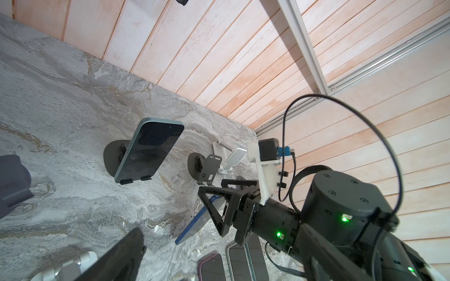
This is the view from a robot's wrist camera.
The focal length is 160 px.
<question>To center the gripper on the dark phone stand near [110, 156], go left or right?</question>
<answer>left</answer>
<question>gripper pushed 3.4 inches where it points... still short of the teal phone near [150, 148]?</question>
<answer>yep</answer>
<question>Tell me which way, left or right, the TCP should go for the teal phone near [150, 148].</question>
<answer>left</answer>
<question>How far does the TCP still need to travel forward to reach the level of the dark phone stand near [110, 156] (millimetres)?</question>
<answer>209</answer>
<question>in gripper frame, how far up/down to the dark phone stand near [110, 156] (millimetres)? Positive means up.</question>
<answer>-68</answer>
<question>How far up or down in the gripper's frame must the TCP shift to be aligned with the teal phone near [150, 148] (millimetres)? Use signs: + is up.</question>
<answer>-31</answer>
